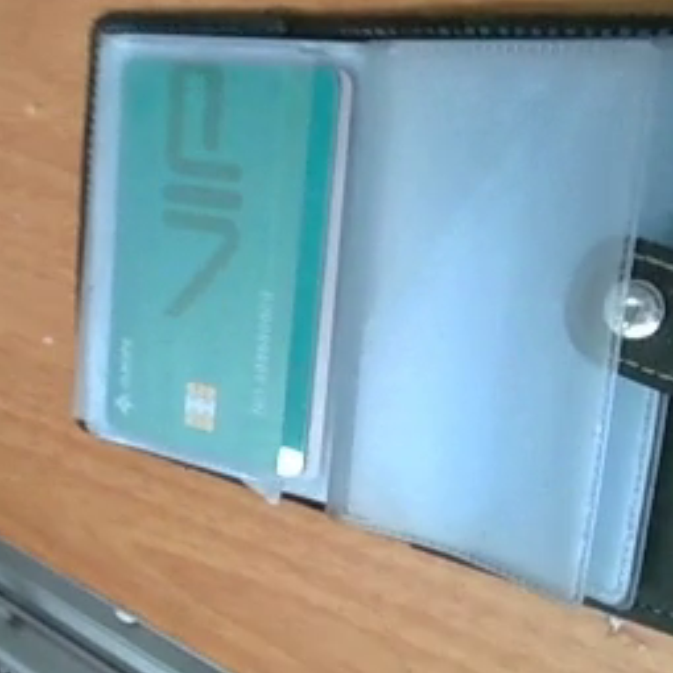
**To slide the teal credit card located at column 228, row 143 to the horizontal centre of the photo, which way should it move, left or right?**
right

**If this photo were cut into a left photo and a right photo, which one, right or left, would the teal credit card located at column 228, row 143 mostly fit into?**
left

